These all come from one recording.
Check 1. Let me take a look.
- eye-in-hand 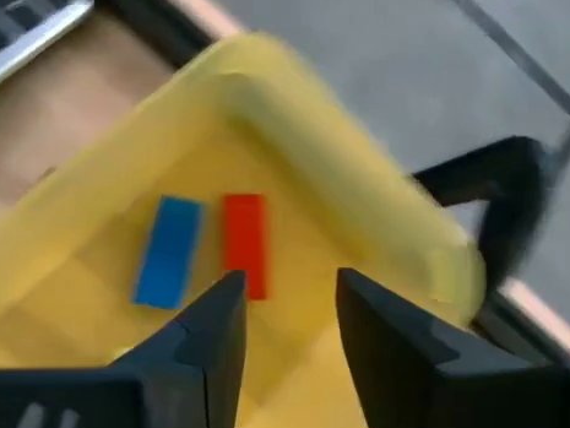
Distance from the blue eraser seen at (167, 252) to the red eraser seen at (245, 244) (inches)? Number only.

1.4

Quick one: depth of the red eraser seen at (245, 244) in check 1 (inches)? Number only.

7.0

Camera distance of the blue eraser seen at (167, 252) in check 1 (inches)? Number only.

6.7

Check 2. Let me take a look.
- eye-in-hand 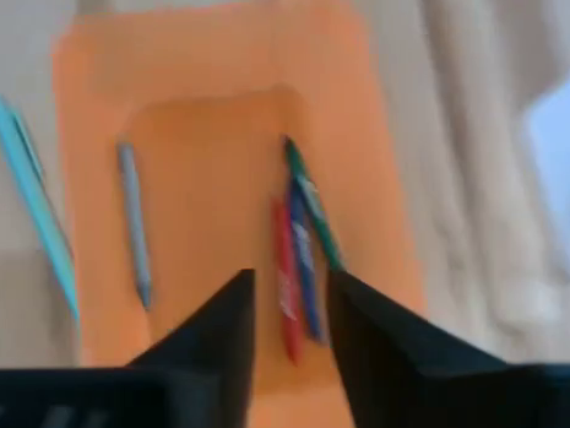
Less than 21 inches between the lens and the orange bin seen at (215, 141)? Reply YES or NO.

YES

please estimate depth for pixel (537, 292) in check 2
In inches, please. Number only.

9.1

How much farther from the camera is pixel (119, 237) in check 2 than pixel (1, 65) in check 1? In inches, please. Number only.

2.1

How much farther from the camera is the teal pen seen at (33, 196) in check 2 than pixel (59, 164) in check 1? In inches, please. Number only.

1.2

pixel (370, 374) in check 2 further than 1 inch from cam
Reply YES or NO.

YES

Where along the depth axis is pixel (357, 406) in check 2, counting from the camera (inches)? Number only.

3.2

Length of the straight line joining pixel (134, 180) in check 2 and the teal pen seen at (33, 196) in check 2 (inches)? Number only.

2.1

